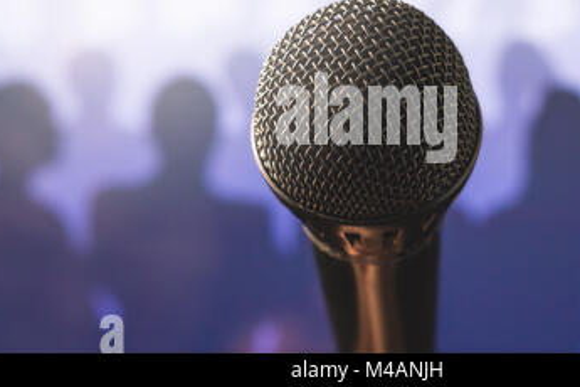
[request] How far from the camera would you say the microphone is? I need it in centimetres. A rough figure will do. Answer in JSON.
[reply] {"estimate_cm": 19}
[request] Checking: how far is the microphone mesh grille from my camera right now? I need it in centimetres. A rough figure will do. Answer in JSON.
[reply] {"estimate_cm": 19}
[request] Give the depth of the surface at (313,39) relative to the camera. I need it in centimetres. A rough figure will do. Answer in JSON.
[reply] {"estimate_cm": 19}
